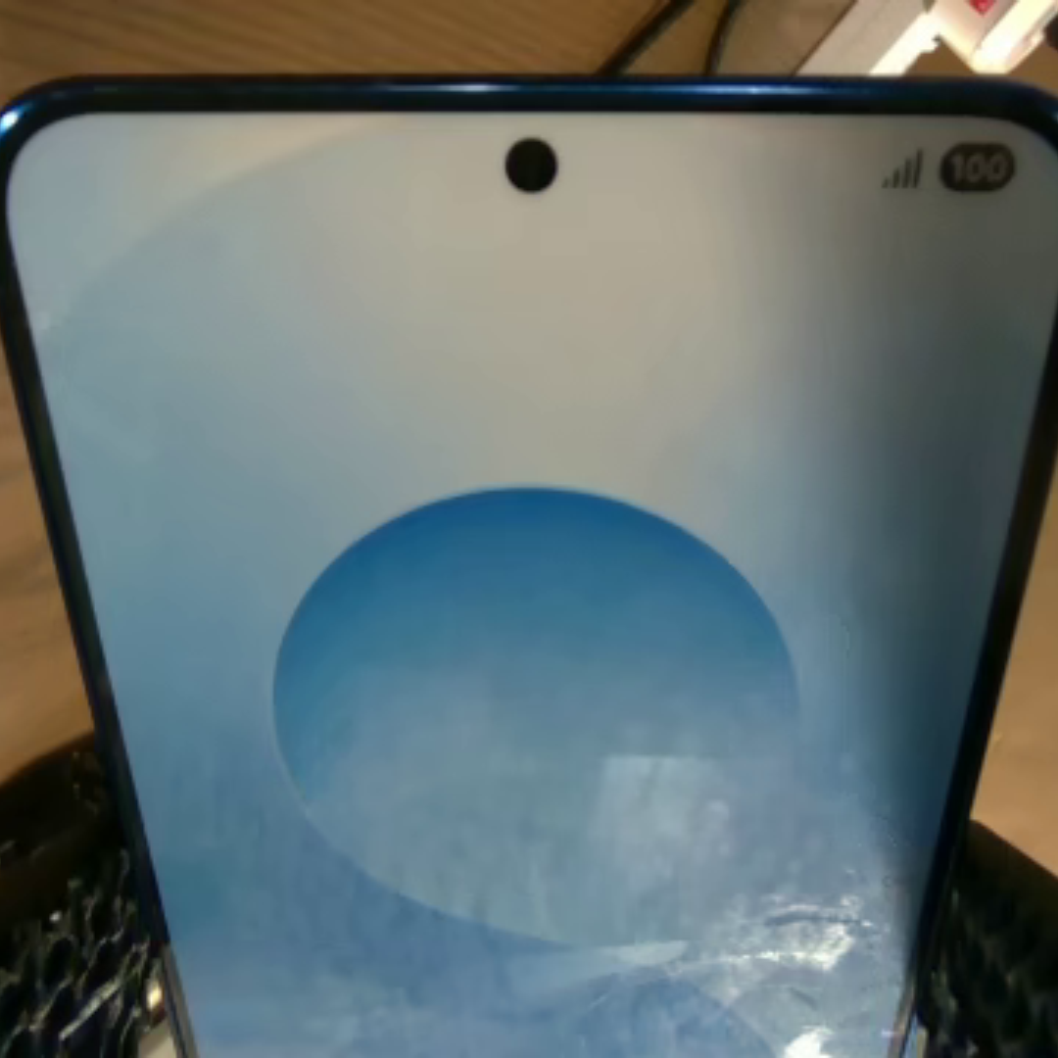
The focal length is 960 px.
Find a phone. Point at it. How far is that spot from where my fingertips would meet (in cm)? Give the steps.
Where the fingertips would meet: pixel (538, 868), depth: about 9.5 cm
Phone: pixel (545, 377), depth: about 6.7 cm
Ahead = object depth - fingertip depth = 6.7 - 9.5 = -2.8 cm
Right of the fingertips: about 0.1 cm
Down from the fingertips: about -4.4 cm
Total distance = sqrt(ahead^2 + right^2 + down^2) = sqrt((-2.8)^2 + 0.1^2 + (-4.4)^2) = 5.2 cm
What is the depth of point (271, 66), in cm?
17.3
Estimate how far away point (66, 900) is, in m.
0.08
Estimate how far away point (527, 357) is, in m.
0.07
